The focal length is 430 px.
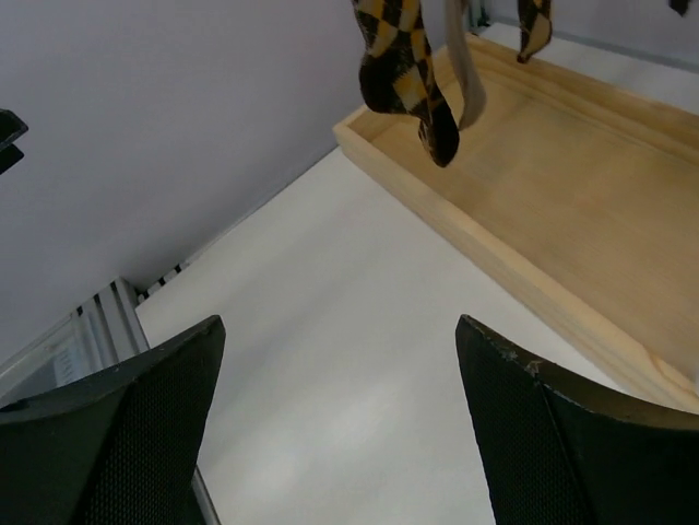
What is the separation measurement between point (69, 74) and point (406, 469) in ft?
1.754

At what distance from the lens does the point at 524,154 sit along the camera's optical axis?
1.649ft

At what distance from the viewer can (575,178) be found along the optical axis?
0.461m

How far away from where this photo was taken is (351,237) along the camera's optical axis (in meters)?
0.529

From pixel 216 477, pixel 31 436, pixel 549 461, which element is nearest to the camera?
pixel 31 436

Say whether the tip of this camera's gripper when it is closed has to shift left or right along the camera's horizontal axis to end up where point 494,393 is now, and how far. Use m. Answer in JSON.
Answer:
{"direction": "right", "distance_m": 0.043}

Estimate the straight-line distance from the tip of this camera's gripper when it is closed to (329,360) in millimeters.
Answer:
307

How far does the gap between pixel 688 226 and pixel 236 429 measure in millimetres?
478

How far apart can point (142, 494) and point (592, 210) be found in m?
0.463

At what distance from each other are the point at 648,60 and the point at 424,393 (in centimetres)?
50.4

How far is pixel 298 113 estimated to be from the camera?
65.3 centimetres

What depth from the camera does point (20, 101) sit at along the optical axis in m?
0.454

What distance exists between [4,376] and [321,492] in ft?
1.679

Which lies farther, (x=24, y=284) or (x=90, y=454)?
(x=24, y=284)

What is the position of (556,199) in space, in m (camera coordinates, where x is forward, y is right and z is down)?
(0.455, 0.222, -0.071)

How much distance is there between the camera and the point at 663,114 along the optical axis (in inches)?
16.31

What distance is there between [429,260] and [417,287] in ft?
0.114

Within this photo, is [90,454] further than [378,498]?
No

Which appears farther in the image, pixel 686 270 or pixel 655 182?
pixel 655 182

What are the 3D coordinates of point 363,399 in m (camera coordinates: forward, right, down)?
(0.411, 0.013, 0.128)

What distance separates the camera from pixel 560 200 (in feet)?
1.486

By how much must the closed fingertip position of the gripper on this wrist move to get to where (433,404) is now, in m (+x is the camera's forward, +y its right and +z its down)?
(0.237, 0.079, 0.104)

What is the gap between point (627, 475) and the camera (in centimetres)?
6.0

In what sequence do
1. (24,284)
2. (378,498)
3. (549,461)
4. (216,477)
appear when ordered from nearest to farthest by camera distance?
(549,461) → (378,498) → (216,477) → (24,284)

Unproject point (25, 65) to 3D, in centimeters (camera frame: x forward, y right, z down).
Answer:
(44.1, -33.7, -20.9)

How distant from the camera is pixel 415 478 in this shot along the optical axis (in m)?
0.357

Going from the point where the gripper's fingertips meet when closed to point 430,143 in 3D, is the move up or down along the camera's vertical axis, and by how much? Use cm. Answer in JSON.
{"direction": "up", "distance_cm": 13.1}
